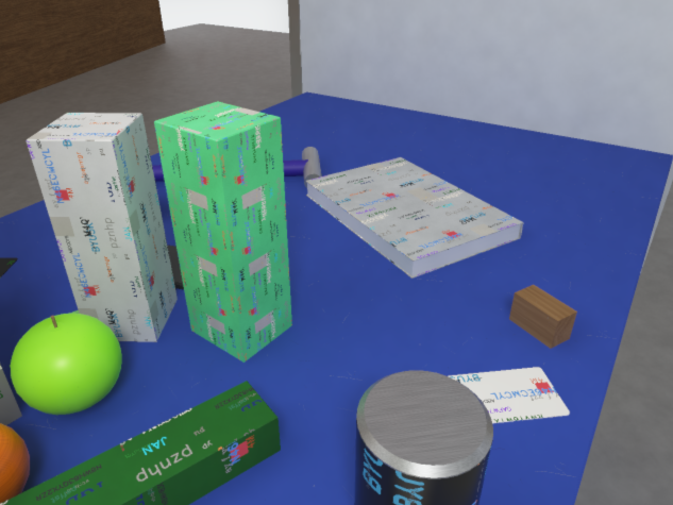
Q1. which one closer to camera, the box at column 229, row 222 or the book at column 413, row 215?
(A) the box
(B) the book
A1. A

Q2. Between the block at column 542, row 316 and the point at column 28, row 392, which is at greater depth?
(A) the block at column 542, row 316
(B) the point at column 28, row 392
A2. A

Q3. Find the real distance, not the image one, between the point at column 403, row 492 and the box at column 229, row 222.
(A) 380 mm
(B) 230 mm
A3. B

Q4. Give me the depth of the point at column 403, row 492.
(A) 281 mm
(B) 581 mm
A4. A

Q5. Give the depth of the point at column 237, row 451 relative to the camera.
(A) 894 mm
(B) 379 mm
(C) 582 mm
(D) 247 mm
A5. B

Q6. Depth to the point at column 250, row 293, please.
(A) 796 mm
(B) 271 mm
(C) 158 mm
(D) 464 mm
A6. D

